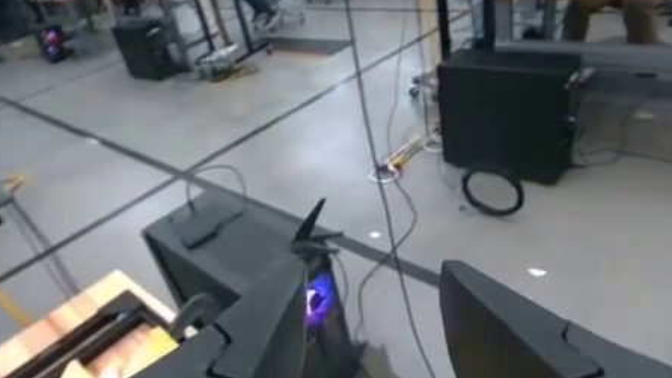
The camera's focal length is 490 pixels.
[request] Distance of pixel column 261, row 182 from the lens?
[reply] 301 centimeters
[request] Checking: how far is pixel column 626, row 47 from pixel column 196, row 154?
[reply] 270 centimeters
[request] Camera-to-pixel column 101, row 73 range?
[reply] 604 centimeters
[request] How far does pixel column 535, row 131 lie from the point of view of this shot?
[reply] 228 centimeters
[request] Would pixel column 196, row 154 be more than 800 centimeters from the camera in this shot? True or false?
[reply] false
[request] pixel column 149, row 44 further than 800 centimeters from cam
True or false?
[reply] false
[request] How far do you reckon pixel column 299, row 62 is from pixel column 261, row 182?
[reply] 239 centimeters
